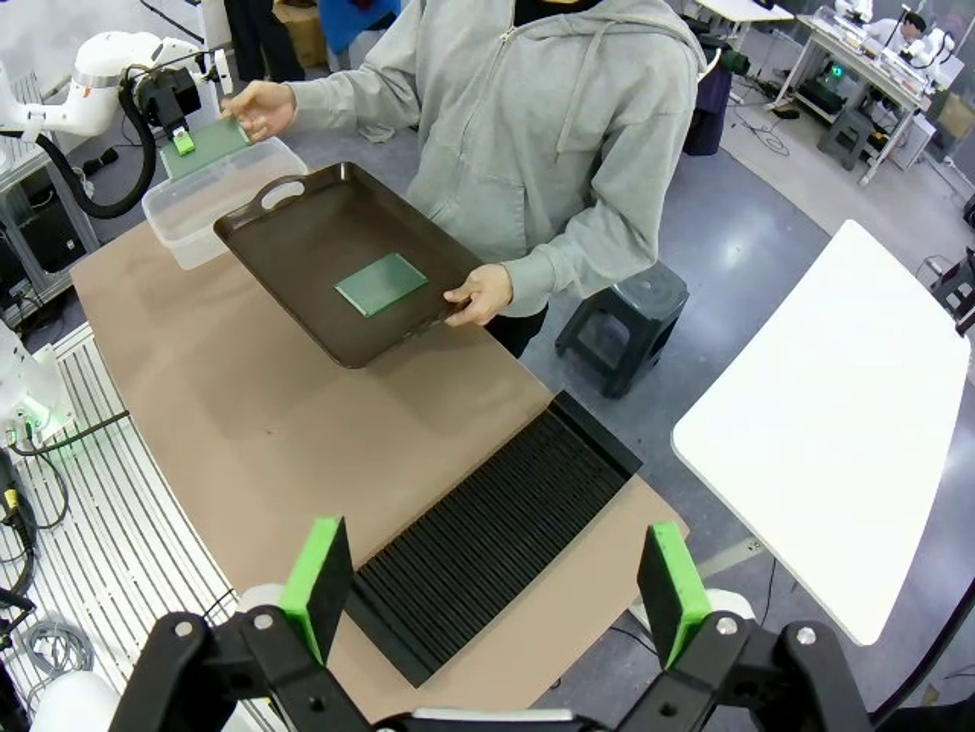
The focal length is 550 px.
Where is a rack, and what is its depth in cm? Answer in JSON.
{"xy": [488, 532], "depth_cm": 77.6}
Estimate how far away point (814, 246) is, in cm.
272.7
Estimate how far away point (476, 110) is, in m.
0.768
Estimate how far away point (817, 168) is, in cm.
324.4
